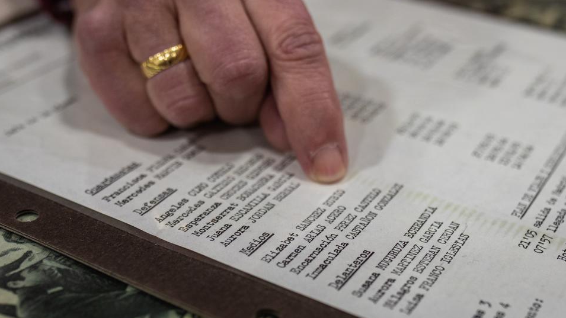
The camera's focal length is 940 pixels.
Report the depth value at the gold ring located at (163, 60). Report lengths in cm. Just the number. 39.0
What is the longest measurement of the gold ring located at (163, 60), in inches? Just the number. 0.8
